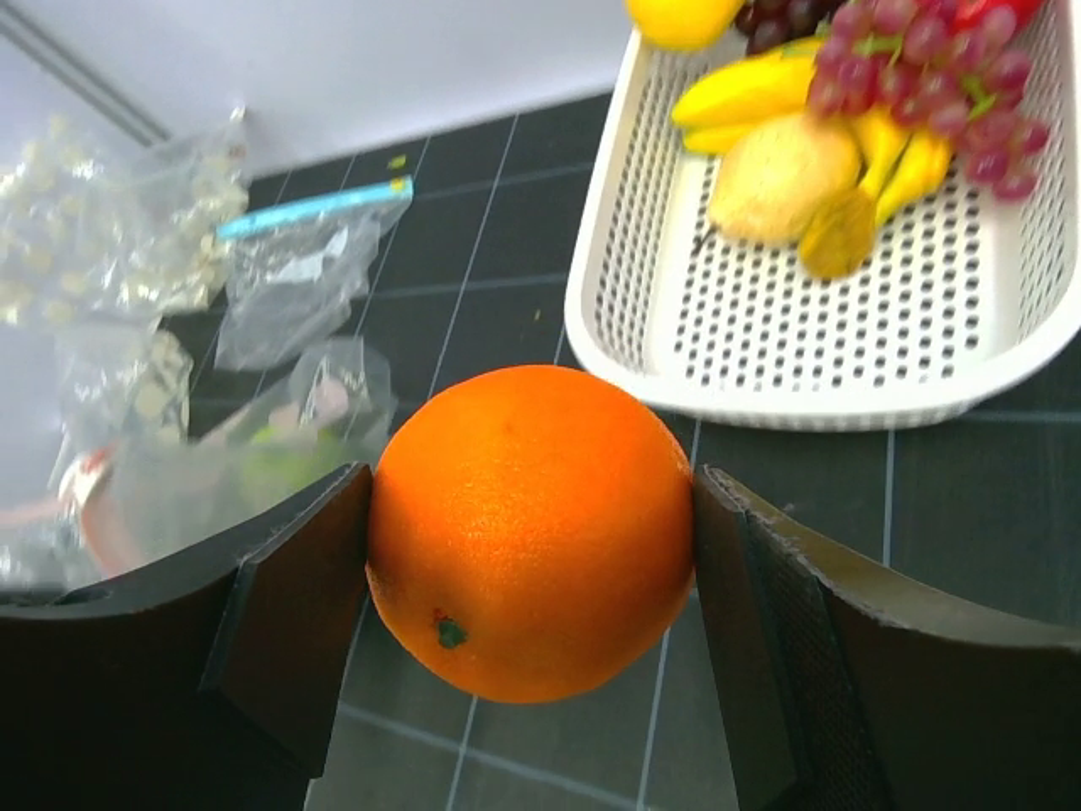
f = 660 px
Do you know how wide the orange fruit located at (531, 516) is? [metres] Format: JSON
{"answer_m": 0.065}
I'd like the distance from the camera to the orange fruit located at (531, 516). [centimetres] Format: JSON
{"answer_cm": 11.8}
